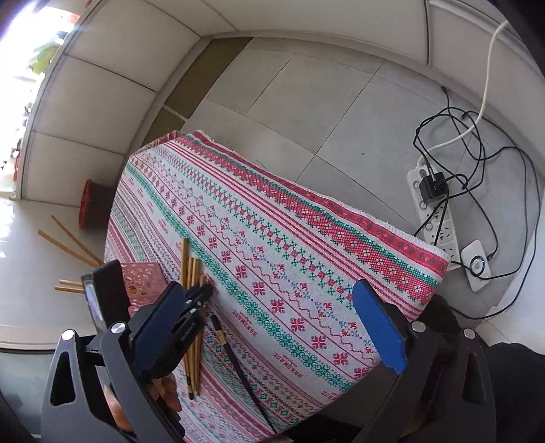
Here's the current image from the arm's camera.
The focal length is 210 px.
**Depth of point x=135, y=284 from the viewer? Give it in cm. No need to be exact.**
26

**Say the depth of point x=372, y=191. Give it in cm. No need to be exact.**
40

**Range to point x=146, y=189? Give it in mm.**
383

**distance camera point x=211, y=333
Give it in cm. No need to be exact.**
25

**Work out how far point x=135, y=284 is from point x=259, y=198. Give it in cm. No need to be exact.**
23

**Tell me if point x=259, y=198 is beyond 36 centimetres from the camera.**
no

